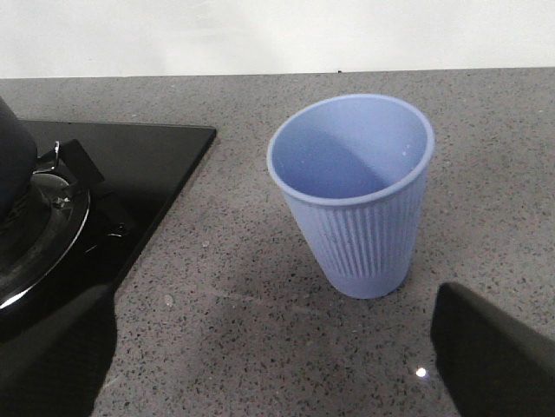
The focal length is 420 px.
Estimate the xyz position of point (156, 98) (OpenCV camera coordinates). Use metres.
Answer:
(-0.147, -0.119, 0.506)

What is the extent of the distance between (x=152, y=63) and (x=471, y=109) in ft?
1.227

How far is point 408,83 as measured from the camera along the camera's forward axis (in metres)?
0.410

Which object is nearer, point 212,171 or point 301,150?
point 301,150

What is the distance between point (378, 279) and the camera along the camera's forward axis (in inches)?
9.69

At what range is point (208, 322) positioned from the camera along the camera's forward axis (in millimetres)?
286

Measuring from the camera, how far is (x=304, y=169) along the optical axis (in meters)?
0.242

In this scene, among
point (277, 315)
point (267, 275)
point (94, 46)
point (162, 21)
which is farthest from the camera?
point (94, 46)

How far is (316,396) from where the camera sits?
0.238 meters

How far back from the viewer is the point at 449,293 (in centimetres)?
10.0

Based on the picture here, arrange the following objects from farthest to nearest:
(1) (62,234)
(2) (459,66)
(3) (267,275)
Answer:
(2) (459,66) > (1) (62,234) > (3) (267,275)

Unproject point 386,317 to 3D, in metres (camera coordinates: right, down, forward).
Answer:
(0.064, 0.071, 0.258)

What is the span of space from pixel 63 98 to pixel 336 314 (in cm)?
48.0

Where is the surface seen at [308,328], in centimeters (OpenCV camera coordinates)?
(1.7, 8.1, 26.6)

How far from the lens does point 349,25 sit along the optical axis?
0.409 m

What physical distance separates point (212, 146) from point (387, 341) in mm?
254

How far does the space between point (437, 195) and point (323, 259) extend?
12.1cm

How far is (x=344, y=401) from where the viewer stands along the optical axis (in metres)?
0.233

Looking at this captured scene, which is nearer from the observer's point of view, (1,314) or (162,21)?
(1,314)

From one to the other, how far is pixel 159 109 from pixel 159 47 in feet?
0.259

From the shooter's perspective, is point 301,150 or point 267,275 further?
point 267,275

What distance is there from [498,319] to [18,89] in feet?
2.305

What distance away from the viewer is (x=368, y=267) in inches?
9.09
